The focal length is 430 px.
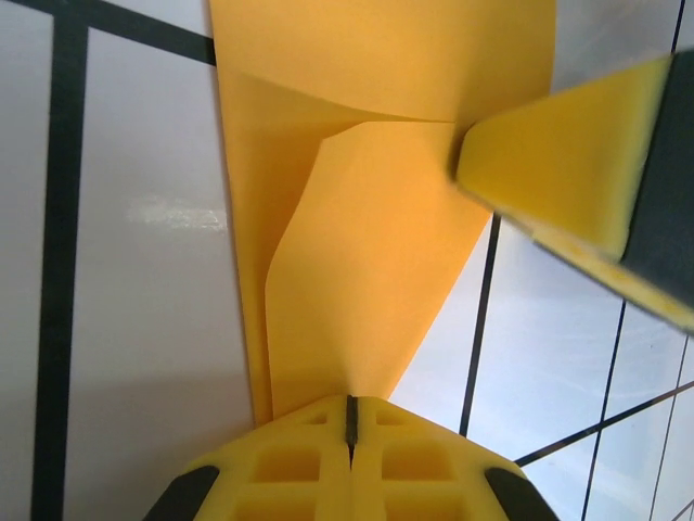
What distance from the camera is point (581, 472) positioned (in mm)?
182

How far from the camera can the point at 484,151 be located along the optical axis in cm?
9.7

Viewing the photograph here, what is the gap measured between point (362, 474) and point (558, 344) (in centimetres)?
11.6

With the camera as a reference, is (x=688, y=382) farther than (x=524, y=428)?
Yes

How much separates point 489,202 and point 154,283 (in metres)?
0.07

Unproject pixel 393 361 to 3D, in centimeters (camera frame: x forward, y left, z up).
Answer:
(10.2, -1.1, -2.4)

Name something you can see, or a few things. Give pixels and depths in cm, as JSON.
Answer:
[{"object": "sheet", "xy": [368, 218], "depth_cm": 9.1}]

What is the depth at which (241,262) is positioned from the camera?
0.248 ft

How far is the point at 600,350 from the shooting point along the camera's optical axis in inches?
6.81

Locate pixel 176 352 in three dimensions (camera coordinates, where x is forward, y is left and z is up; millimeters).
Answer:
(71, 28, -15)

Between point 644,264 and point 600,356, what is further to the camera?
point 600,356

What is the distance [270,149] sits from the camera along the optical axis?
0.07 metres

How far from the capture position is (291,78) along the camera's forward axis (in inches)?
2.98

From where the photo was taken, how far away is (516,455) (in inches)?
5.73

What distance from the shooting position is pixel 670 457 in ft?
0.86

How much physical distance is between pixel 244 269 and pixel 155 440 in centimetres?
3.2

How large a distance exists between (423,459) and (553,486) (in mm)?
131

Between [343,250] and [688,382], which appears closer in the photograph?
[343,250]
